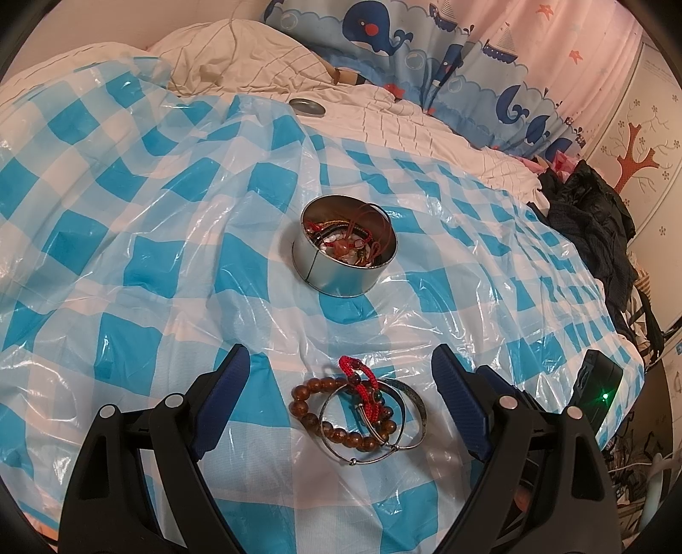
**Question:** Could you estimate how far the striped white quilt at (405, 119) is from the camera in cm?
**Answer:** Close to 74.0 centimetres.

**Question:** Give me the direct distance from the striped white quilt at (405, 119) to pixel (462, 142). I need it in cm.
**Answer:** My estimate is 24.4 centimetres.

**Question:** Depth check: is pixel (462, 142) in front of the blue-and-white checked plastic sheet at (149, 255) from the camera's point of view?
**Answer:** no

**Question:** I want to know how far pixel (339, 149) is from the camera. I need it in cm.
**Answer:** Roughly 44.4 centimetres.

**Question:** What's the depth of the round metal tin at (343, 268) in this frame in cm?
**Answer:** Looks like 22.7 centimetres.

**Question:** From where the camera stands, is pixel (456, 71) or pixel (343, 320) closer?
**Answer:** It's pixel (343, 320).

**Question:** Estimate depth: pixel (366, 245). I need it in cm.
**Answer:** I'd say 27.6 centimetres.

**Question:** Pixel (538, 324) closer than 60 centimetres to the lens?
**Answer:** yes

